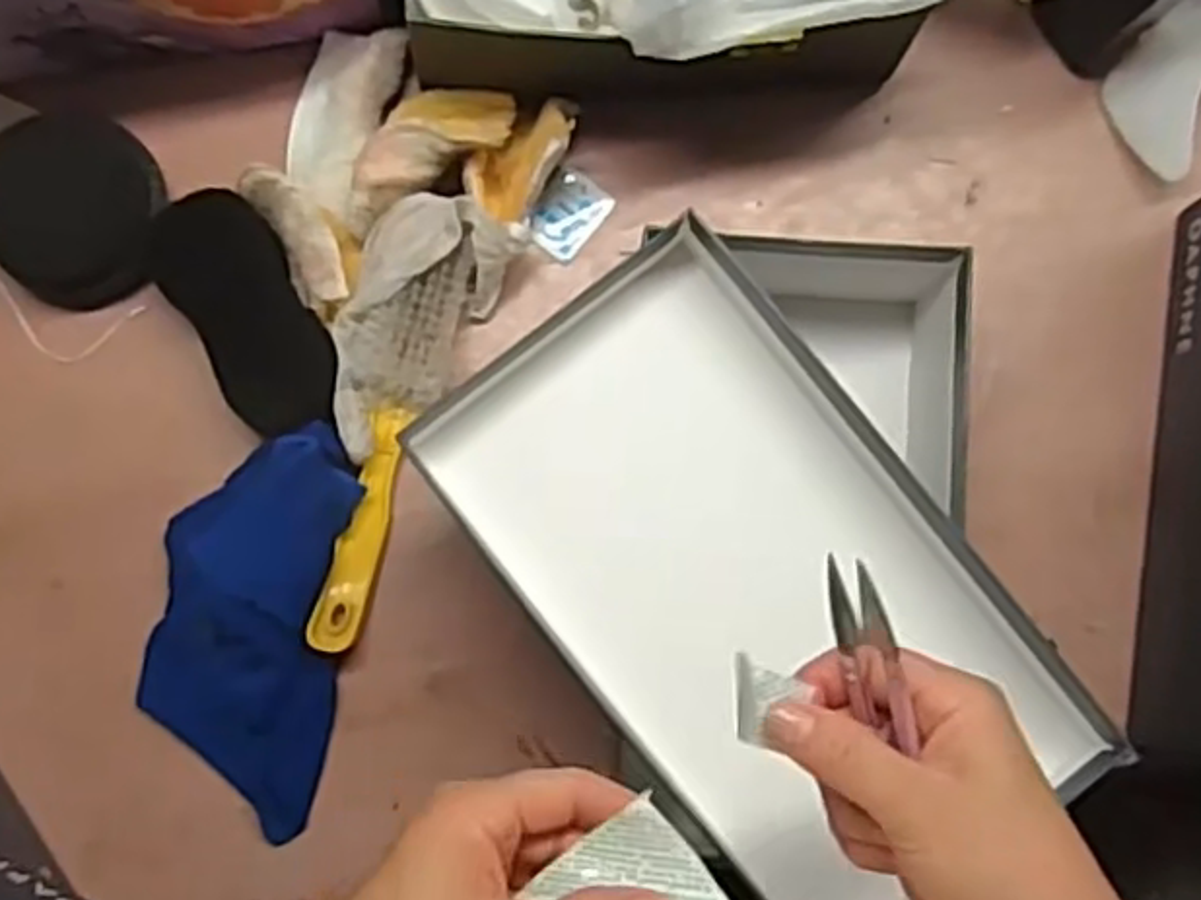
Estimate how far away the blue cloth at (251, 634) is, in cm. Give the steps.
Opposite edges: (334, 432), (262, 833)
Physical span ≈ 20.8 cm
Span in the image = √((334 - 262)² + (833 - 432)²) = 407 px
Focal length ≈ 1200 px
Distance = focal length × physical span / span in the image = 1200 × 20.8 / 407 = 61.3 cm
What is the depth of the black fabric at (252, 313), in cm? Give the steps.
Opposite edges: (186, 194), (323, 422)
Physical span ≈ 13.7 cm
Span in the image = √((323 - 186)² + (422 - 194)²) = 266 px
Distance = focal length × physical span / span in the image = 1200 × 13.7 / 266 = 61.8 cm
